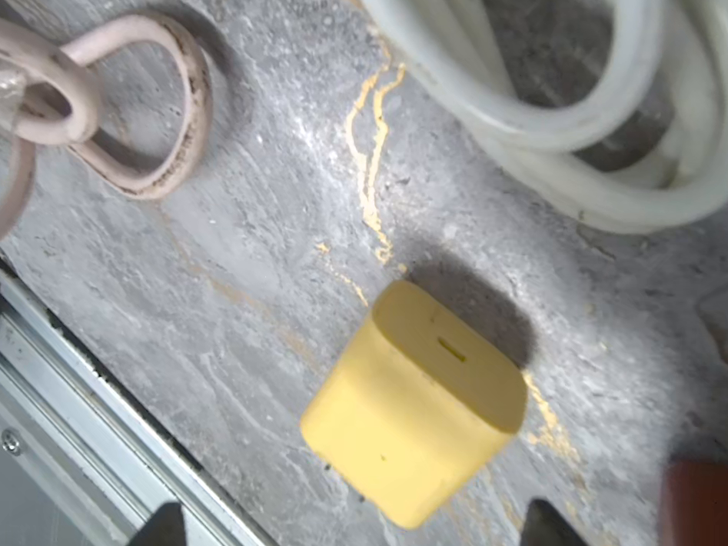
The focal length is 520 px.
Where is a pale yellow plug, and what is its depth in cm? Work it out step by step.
Pixel: (413, 413)
Edge pixels: (351, 484), (474, 331)
Size in the image = √((474 - 351)² + (484 - 331)²) = 196 px
Physical size ≈ 4.7 cm
Depth = focal length · physical size / size in the image = 520 · 4.7 / 196 = 12.5 cm
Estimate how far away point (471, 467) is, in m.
0.117
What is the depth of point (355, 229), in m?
0.141
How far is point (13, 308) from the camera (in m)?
0.215
